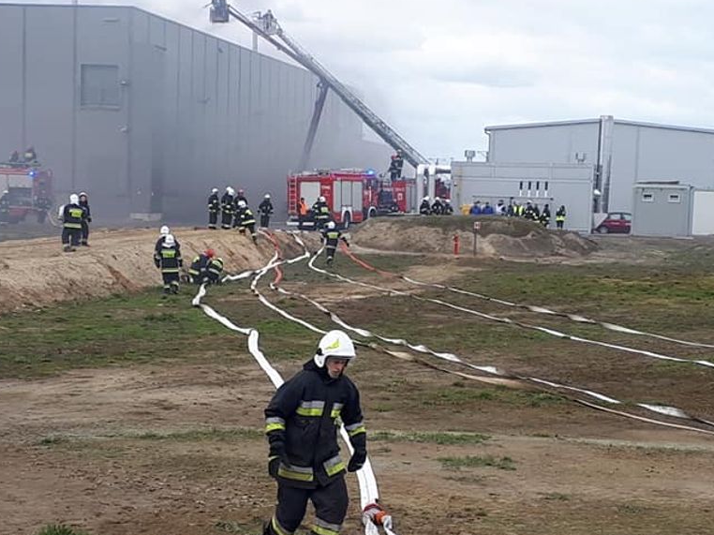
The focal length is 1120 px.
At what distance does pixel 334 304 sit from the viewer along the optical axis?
25510mm

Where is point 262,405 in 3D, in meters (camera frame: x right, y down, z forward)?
(-1.19, 1.74, 14.15)

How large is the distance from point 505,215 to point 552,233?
3976 millimetres

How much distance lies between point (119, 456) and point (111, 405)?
3098mm

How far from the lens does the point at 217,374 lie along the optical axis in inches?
643

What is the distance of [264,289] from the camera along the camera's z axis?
28714mm

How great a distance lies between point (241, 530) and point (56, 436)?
4.13 m

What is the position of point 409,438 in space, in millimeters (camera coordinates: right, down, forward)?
(569, 1832, 12059)

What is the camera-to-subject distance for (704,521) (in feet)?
29.6

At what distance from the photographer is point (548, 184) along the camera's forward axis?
6048 centimetres

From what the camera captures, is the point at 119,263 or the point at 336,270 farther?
the point at 336,270

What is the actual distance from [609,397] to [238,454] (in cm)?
605

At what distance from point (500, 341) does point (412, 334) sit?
68.6 inches

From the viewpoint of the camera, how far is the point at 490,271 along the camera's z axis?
35472 millimetres

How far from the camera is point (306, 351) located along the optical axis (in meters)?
18.4

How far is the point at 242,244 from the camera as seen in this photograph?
37065mm

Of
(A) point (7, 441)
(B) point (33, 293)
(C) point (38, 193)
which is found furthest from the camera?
(C) point (38, 193)

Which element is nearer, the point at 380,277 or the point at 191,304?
the point at 191,304

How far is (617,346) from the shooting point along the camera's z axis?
1957 cm

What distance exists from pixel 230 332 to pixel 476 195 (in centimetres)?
4058

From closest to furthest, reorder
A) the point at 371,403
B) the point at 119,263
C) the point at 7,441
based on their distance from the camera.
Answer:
the point at 7,441 < the point at 371,403 < the point at 119,263

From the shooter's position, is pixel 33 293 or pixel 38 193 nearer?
pixel 33 293

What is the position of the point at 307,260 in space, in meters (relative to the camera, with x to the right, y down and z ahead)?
(-1.70, -0.26, 38.78)
